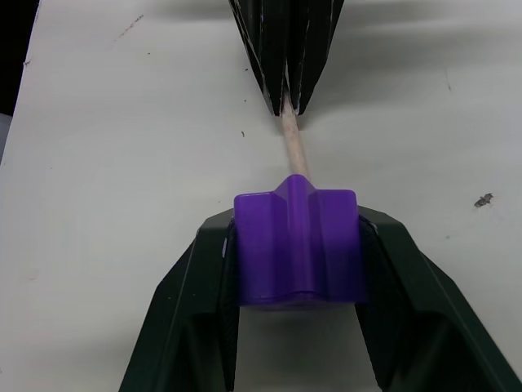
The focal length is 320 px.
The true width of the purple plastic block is 3.0 centimeters.
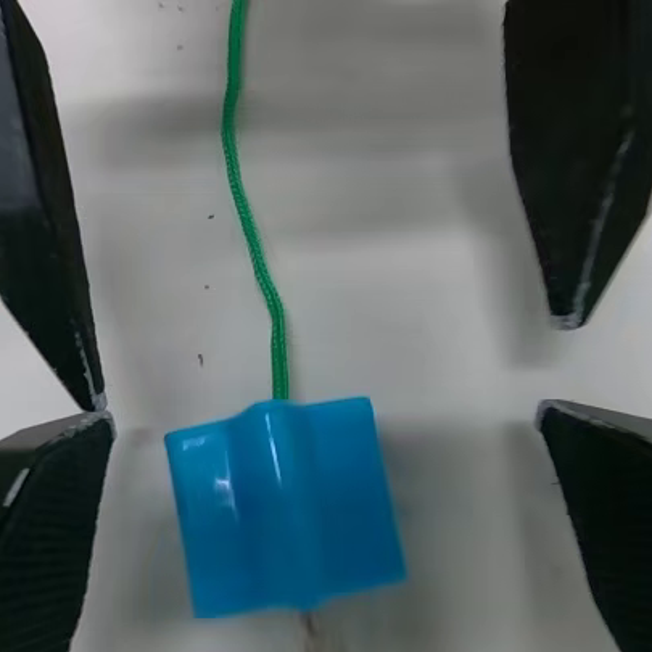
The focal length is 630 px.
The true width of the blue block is 3.3 centimeters.
